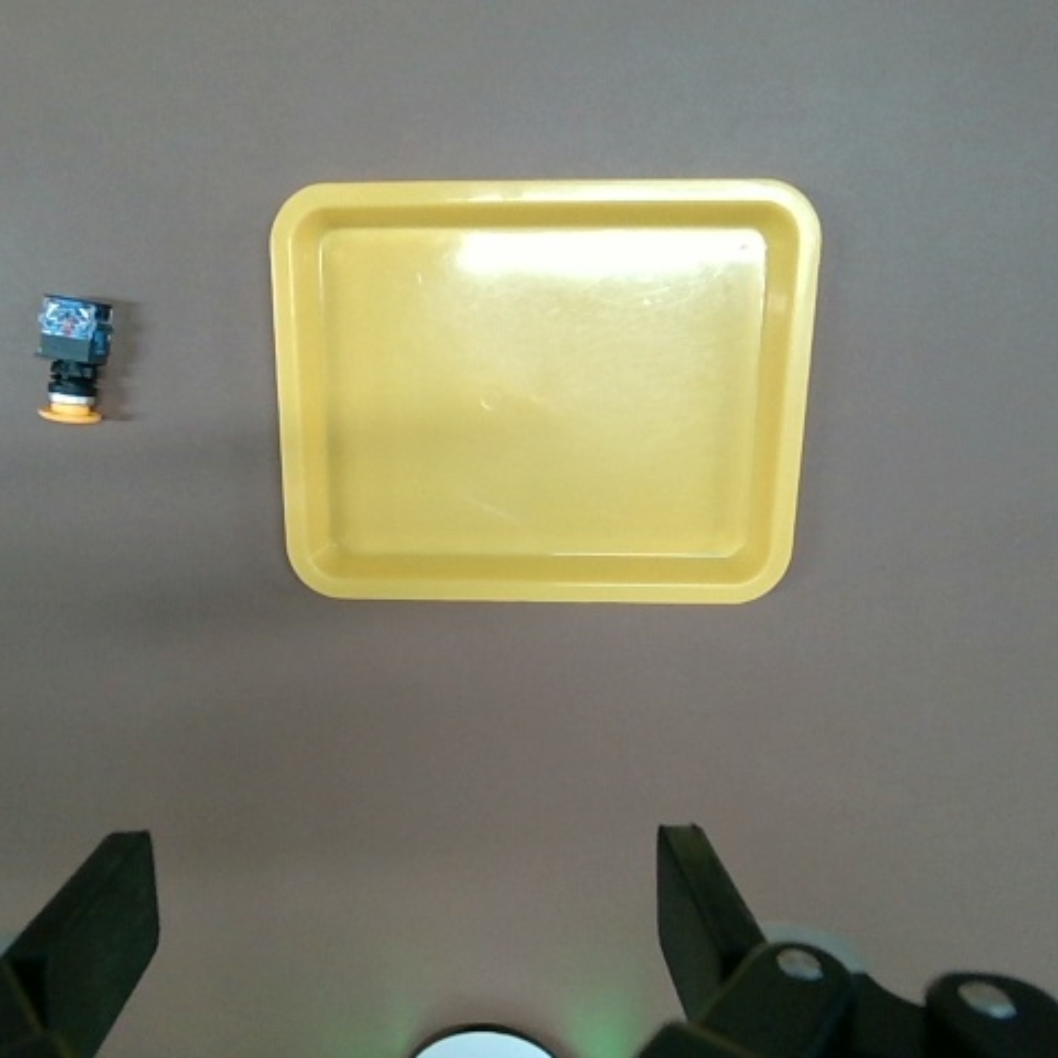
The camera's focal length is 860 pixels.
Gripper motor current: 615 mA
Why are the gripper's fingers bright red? The gripper's fingers are not bright red; they are black.
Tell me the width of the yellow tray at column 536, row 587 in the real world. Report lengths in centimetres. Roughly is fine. 33 centimeters.
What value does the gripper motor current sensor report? The gripper motor current sensor reports 615 mA.
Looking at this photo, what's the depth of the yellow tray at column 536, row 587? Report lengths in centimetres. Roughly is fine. 57 centimeters.
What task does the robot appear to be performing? Possibly preparing to pick up or place an object
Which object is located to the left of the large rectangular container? A small blue and black device with an orange end lies to the left of the container.
